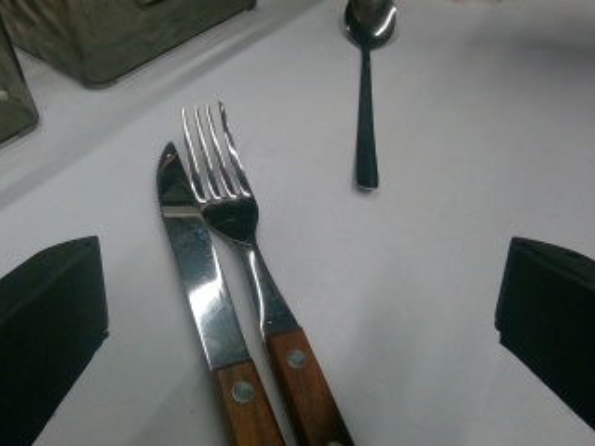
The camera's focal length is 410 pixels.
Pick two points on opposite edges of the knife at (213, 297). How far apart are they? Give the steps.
Physical span: about 1.3 cm
Opposite edges: (190, 306), (227, 293)
Apparent span = sqrt((227 - 190)^2 + (306 - 293)^2) = 39 px
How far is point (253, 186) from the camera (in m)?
0.180
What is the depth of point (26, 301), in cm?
6.1
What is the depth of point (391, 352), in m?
0.138
